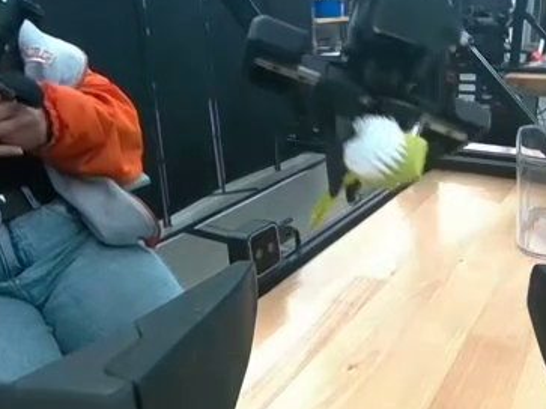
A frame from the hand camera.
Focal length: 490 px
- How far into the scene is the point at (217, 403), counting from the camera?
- About 8.6 centimeters
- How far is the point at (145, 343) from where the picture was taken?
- About 7.1 centimeters
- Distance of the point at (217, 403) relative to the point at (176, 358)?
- About 2.0 centimeters
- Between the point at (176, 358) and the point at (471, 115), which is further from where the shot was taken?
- The point at (471, 115)
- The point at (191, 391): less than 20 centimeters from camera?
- Yep
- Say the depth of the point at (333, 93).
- About 33.6 centimeters
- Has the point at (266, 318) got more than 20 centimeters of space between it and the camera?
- Yep
